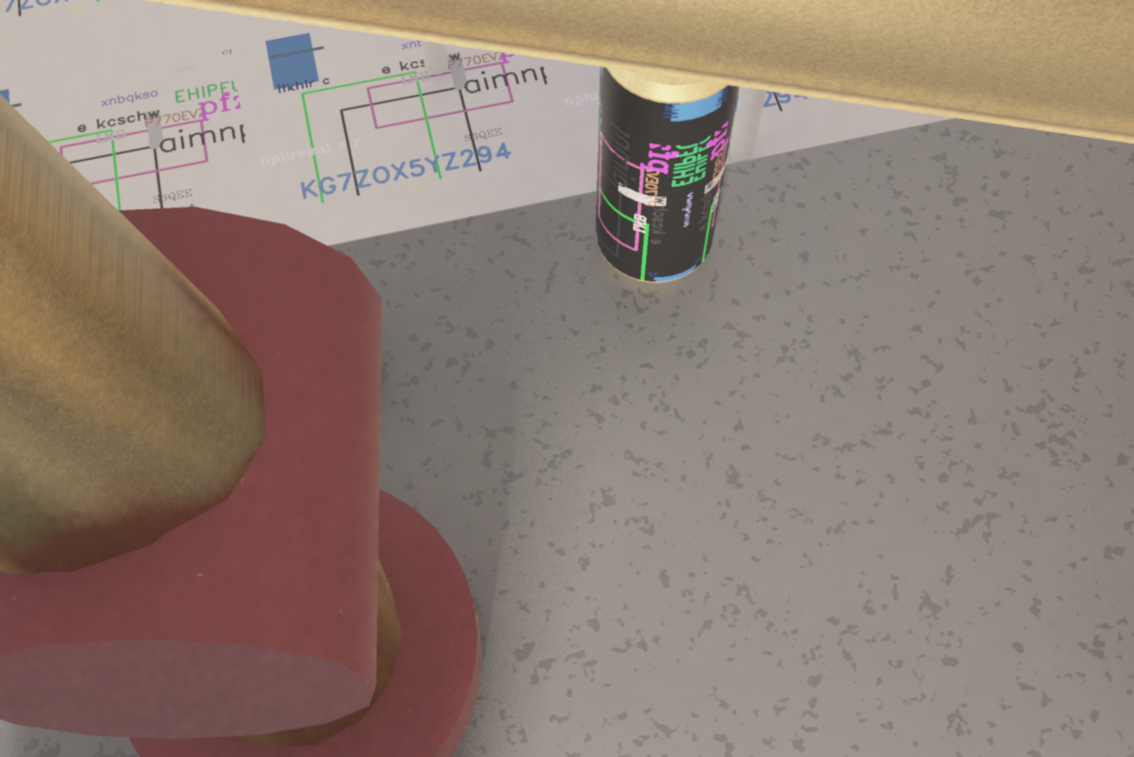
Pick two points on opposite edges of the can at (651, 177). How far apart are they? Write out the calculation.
Physical span ≈ 5.1 cm
Opposite edges: (597, 170), (721, 188)
Span in the image = √((721 - 597)² + (188 - 170)²) = 125 px
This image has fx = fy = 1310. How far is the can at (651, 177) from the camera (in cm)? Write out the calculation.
Depth = focal length × physical span / span in the image = 1310 × 5.1 / 125 = 53.4 cm
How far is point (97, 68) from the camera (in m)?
1.573
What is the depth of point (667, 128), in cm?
48.1
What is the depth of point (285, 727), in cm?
35.8
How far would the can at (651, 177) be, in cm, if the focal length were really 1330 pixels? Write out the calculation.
Depth = focal length × physical span / span in the image = 1330 × 5.1 / 125 = 54.3 cm
